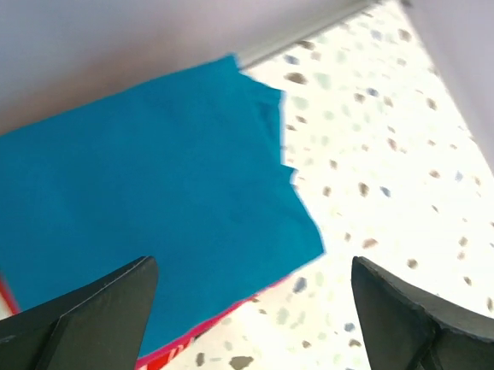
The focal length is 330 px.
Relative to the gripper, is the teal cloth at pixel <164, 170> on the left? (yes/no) Yes
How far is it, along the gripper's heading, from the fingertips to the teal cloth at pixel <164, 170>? Approx. 120 millimetres.
